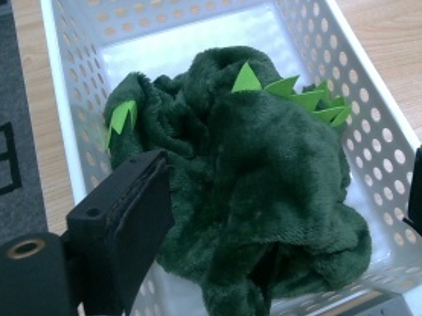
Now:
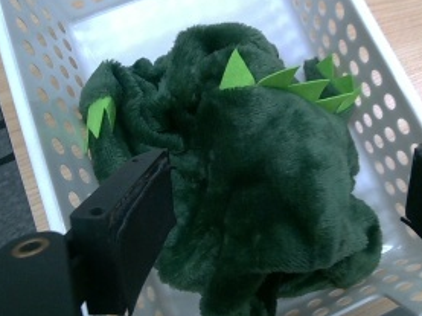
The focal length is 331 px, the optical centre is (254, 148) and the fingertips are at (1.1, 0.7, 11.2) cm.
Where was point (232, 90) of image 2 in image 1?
[242, 92]
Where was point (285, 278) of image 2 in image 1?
[281, 271]
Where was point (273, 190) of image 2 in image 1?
[274, 172]
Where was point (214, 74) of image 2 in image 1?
[227, 81]
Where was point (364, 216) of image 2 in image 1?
[355, 220]
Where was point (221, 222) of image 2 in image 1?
[225, 208]
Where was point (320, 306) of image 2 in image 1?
[313, 304]
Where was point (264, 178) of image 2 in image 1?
[267, 162]
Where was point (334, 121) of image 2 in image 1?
[328, 127]
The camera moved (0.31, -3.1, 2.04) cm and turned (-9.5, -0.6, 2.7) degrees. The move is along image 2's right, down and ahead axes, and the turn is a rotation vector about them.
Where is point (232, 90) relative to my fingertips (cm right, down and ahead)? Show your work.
Match in image 1: (242, 92)
Lens distortion: small
With the camera's turn undone = (242, 92) rotated by (9.5, 0.6, -2.7) degrees = (241, 34)
Disparity in y = 34 − 90 = -56 px
Pixels from centre = 34 − 148 = -114 px
Depth = (focal length × move down − pixels from centre × move ahead) / disparity = (331 × (-3.1) − (-114) × 2.04) / (-56) = (-1026.1 − (-232.56)) / (-56) = -793.54 / (-56) = 14.2 cm
Right of the camera = (x − centre x) × depth / focal length = (232 − 254) × 14.2 / 331 = -0.9 cm
Down from the camera = (y − centre y) × depth / focal length = (90 − 148) × 14.2 / 331 = -2.5 cm
Offset = (right, down, depth) − fingertips = (-0.9, -2.5, 14.2) − (1.1, 0.7, 11.2) = (-2.0, -3.2, 3.0) cm
Between the fingers? no
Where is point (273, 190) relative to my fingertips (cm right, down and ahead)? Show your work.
Match in image 1: (274, 172)
Lens distortion: small
With the camera's turn undone = (274, 172) rotated by (9.5, 0.6, -2.7) degrees = (277, 116)
Disparity in y = 116 − 190 = -74 px
Pixels from centre = 116 − 148 = -32 px
Depth = (focal length × move down − pixels from centre × move ahead) / disparity = (331 × (-3.1) − (-32) × 2.04) / (-74) = (-1026.1 − (-65.28)) / (-74) = -960.82 / (-74) = 13.0 cm
Right of the camera = (x − centre x) × depth / focal length = (273 − 254) × 13.0 / 331 = 0.7 cm
Down from the camera = (y − centre y) × depth / focal length = (190 − 148) × 13.0 / 331 = 1.6 cm
Offset = (right, down, depth) − fingertips = (0.7, 1.6, 13.0) − (1.1, 0.7, 11.2) = (-0.4, 0.9, 1.8) cm
Between the fingers? maybe
